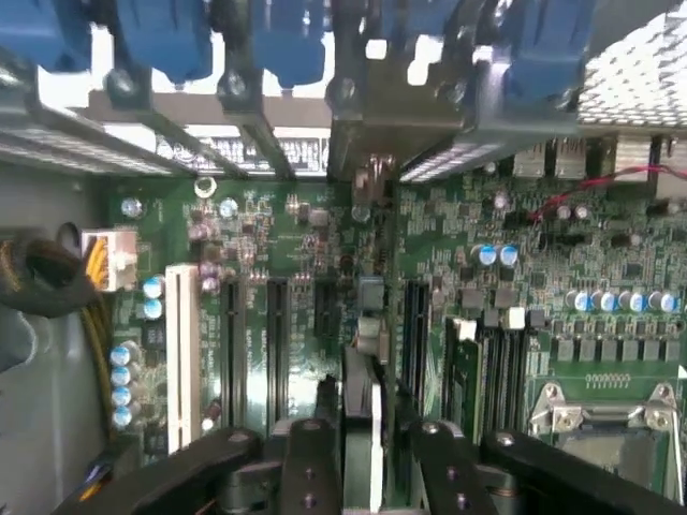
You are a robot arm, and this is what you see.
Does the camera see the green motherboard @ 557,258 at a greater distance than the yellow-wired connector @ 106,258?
Yes.
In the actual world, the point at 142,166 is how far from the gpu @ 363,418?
Roughly 11.7 centimetres.
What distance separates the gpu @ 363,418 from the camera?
Roughly 12.3 centimetres.
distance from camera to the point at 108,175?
Roughly 17.5 centimetres.
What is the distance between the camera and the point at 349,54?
Roughly 7.5 centimetres.
